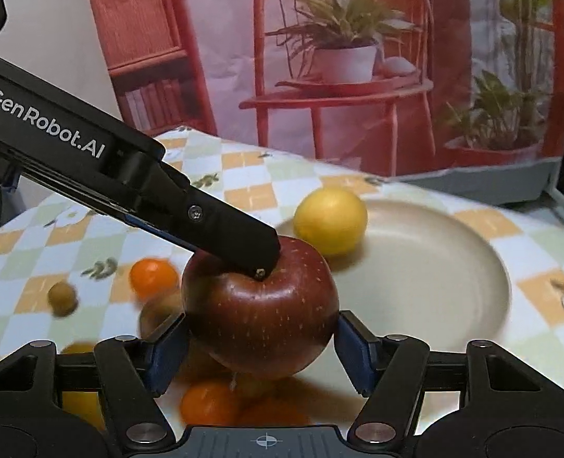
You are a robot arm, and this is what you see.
far object the spot at pixel <292, 66> vs the spot at pixel <411, 159> ... the spot at pixel <411, 159>
the spot at pixel <552, 92> depth (from camera) ... 0.866 m
farther one between the spot at pixel <73, 65> and the spot at pixel <240, 59> ... the spot at pixel <73, 65>
dist the spot at pixel <411, 159> to the spot at pixel <312, 117> ... 0.291 m
the spot at pixel <343, 328> or the spot at pixel <312, 117> farther away ... the spot at pixel <312, 117>
